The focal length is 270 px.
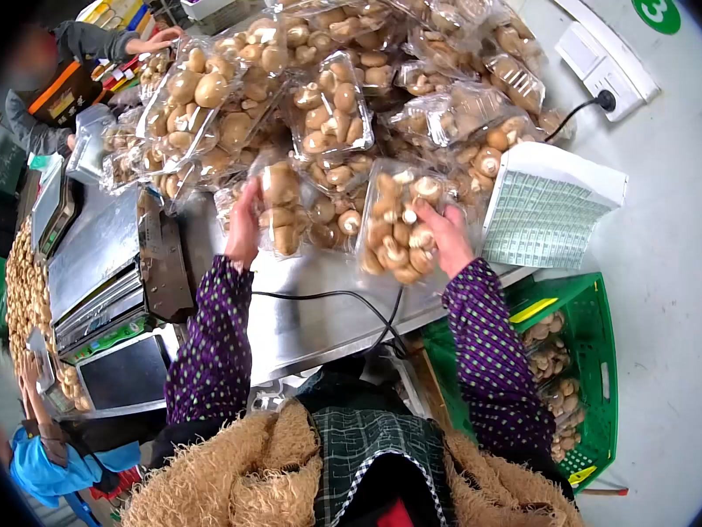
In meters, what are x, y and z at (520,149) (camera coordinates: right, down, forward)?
(0.256, -0.177, 0.326)

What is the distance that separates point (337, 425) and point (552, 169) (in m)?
0.480

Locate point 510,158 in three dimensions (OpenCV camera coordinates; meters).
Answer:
(0.242, -0.165, 0.339)

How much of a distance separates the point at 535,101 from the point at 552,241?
298 millimetres

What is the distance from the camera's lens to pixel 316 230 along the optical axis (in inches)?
19.39

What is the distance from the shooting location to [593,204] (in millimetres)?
349

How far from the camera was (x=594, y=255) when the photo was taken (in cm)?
41.9

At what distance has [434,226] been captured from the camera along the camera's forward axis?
0.355 meters

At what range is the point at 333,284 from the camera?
1.673 ft

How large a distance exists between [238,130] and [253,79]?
3.64 inches

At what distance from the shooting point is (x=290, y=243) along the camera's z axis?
1.328 ft

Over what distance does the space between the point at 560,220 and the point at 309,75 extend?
54.0cm

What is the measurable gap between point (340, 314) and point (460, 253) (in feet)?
0.881

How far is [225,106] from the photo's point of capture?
0.374m

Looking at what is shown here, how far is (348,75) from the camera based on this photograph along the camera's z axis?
342 mm

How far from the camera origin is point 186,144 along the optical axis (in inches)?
12.34

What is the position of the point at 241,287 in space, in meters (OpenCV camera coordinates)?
(-0.159, 0.033, 0.367)
